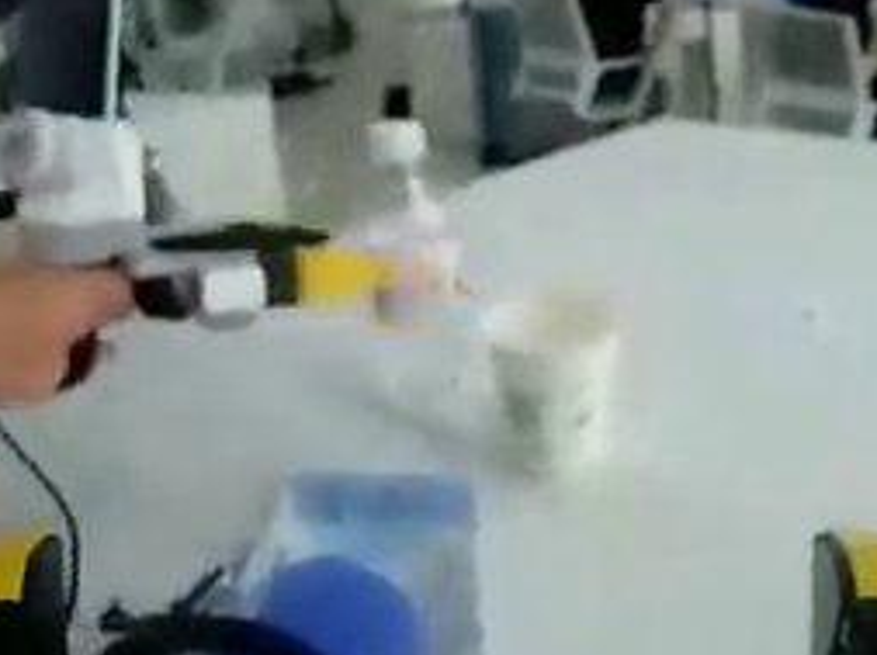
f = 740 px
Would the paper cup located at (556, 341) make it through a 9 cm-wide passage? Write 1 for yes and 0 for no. 1
